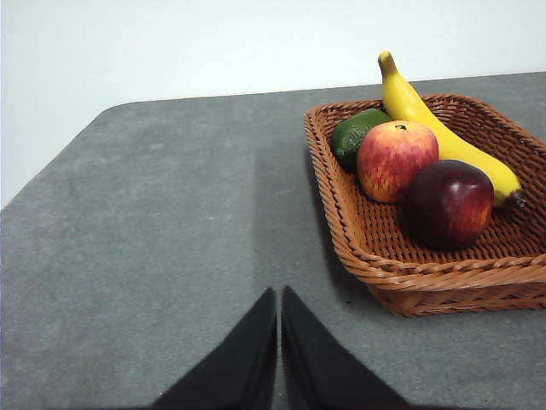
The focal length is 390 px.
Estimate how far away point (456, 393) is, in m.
0.21
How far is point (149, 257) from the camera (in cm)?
32.6
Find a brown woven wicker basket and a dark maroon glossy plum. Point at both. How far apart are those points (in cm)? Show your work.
Brown woven wicker basket: at (400, 278), depth ≈ 21.0 cm
Dark maroon glossy plum: at (448, 203), depth ≈ 26.8 cm
Difference across the image ≈ 6.5 cm
Depth difference = 26.8 − 21.0 = 5.8 cm
Straight-line distance = √(difference across the image² + depth difference²) = √(6.5² + 5.8²) = 8.7 cm
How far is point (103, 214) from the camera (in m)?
0.39
